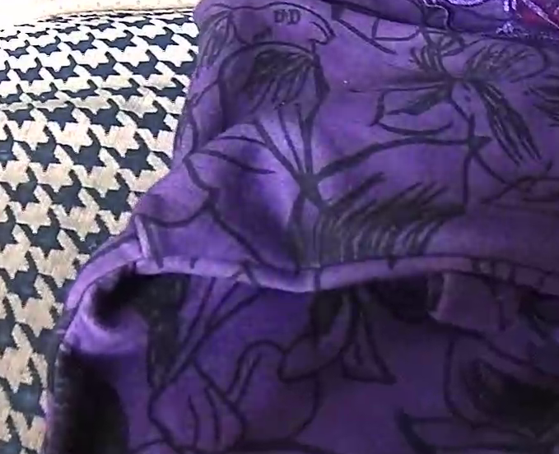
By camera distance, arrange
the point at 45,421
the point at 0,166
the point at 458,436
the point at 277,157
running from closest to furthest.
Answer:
1. the point at 458,436
2. the point at 45,421
3. the point at 277,157
4. the point at 0,166

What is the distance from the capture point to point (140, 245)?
0.606 ft

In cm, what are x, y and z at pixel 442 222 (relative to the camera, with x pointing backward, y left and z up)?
(-17.4, -4.7, 0.2)

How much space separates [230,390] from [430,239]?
0.07m

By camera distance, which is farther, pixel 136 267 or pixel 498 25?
pixel 498 25

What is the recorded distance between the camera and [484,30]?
27.6cm

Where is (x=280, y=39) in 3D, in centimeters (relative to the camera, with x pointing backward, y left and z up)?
(-25.3, 0.2, 8.0)

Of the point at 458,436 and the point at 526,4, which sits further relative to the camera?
the point at 526,4

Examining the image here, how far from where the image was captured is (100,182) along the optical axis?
0.25 metres

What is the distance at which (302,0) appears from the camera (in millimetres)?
265

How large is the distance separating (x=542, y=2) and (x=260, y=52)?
0.476 feet

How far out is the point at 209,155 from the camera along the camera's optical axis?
0.20 metres

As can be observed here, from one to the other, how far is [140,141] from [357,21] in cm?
10.7

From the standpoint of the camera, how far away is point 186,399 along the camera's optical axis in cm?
17.7

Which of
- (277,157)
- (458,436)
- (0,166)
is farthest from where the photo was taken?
(0,166)

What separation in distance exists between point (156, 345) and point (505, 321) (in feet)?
0.35

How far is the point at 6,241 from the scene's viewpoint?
9.40 inches

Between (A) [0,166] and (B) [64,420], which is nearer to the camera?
(B) [64,420]

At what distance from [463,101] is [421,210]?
0.165 ft

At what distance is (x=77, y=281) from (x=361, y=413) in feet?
0.32

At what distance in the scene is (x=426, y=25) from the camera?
282 millimetres

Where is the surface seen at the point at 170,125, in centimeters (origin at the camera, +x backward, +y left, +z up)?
(-26.4, 4.8, 4.5)

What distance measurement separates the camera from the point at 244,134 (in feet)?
0.66
